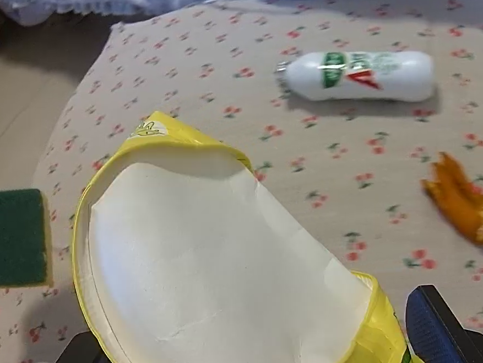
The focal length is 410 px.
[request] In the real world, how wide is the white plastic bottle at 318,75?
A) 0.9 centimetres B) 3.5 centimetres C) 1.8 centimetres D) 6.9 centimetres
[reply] B)
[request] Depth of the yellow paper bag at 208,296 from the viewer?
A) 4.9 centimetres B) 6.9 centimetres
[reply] B)
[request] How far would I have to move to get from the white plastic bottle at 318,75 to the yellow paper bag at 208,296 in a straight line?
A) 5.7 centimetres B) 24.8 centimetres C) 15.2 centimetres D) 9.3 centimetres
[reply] B)
